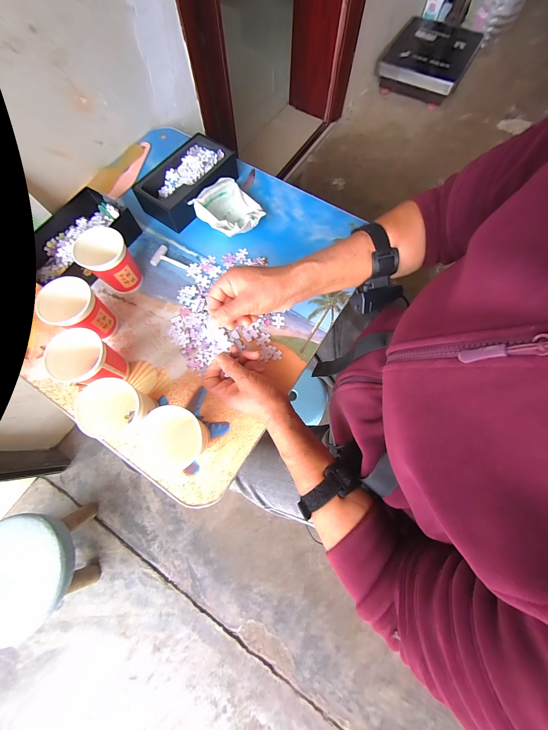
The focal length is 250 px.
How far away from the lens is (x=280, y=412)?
1.087ft

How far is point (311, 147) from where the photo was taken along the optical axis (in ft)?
4.015

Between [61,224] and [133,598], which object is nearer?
[61,224]

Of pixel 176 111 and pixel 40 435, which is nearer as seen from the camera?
pixel 176 111

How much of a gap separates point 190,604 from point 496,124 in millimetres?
2323

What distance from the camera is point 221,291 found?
0.332 meters

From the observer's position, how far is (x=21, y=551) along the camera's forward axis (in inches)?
28.72

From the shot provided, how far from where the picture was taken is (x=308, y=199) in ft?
1.686

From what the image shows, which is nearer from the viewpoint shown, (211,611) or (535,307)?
(535,307)

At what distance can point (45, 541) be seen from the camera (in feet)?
2.537

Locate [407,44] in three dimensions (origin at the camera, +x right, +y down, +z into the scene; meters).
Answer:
(0.653, -1.563, 1.235)

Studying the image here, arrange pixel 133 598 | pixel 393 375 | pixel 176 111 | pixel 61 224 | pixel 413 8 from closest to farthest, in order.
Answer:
pixel 393 375 → pixel 61 224 → pixel 176 111 → pixel 133 598 → pixel 413 8

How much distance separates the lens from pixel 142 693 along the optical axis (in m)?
0.626

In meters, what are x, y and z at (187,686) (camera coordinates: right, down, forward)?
(-0.219, 0.816, 0.643)

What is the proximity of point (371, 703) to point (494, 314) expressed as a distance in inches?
40.76

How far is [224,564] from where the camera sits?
73.7 cm

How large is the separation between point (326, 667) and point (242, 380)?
2.852 feet

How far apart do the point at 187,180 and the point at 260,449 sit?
1.662ft

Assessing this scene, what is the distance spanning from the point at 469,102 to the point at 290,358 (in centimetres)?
187.4

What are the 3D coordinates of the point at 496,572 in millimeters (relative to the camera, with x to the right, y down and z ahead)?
(124, 116, 141)

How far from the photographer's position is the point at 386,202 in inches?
45.42

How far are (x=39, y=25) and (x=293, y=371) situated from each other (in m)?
0.613

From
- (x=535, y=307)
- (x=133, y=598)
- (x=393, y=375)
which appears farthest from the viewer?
(x=133, y=598)
